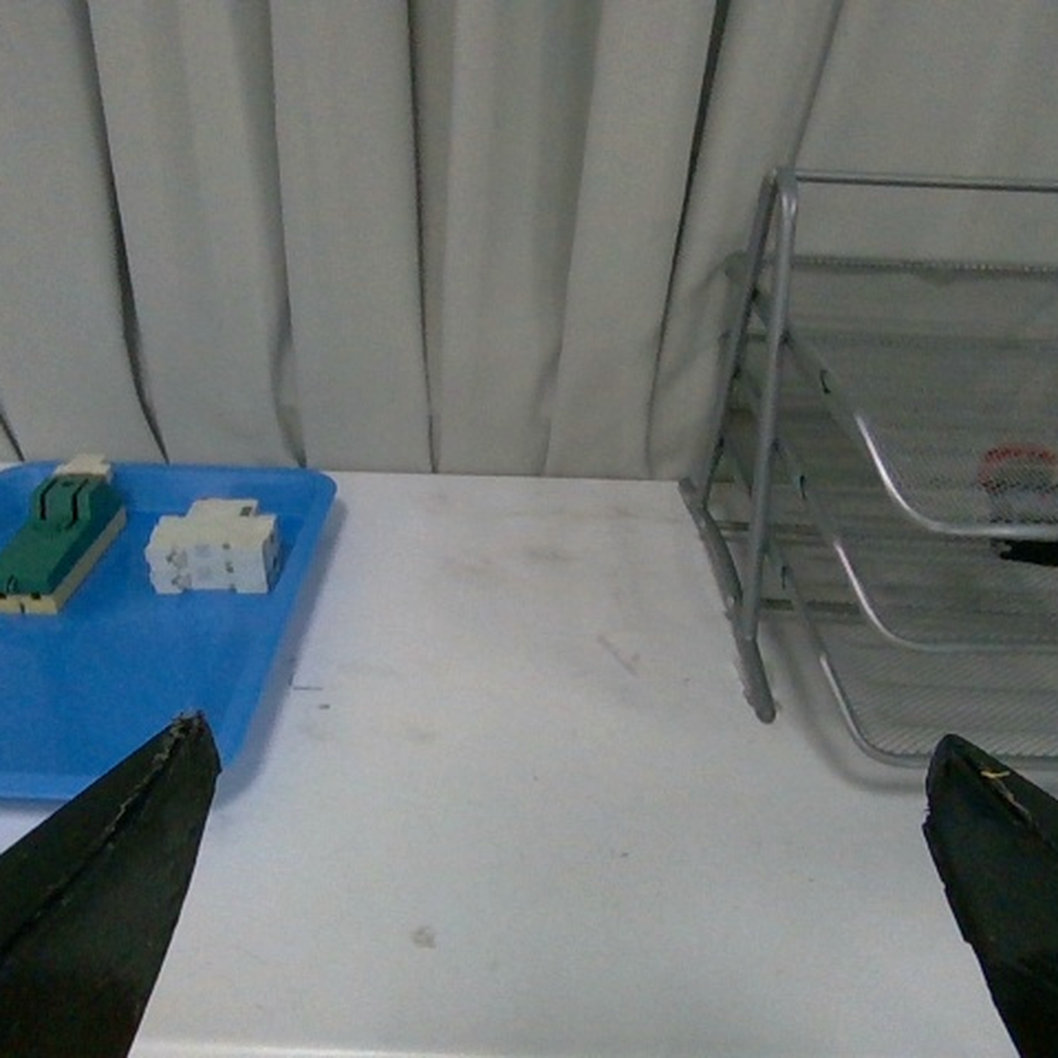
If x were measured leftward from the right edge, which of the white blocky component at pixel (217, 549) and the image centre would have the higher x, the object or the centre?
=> The object
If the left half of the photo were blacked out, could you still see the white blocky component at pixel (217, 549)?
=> No
